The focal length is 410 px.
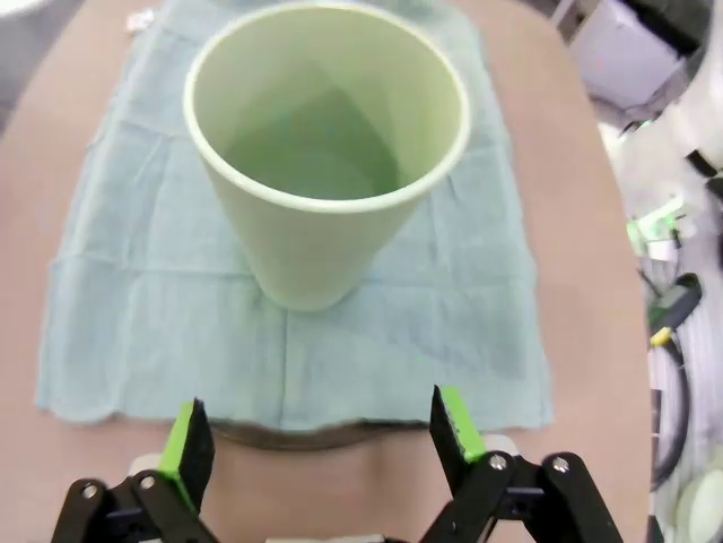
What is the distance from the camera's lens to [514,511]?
0.318 feet

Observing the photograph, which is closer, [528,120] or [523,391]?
[523,391]

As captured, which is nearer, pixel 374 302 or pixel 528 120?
pixel 374 302

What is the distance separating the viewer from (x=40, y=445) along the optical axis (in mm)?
206

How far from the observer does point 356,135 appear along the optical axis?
181mm

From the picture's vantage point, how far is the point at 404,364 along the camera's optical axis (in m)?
0.26

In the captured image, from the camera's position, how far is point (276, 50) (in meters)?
0.14

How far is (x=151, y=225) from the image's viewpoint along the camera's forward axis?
0.26 m

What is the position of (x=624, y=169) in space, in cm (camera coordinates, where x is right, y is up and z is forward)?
(39.6, 16.3, 49.1)

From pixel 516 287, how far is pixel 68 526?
0.27 metres

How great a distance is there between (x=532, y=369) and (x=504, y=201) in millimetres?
122

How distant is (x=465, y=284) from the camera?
0.28m

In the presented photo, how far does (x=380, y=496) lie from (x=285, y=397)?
8.7 centimetres

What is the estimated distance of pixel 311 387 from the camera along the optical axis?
9.57 inches

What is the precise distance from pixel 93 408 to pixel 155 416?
41 millimetres

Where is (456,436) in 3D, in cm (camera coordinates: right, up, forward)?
(3.1, -4.7, 11.5)

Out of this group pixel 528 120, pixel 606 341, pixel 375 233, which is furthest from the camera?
pixel 528 120
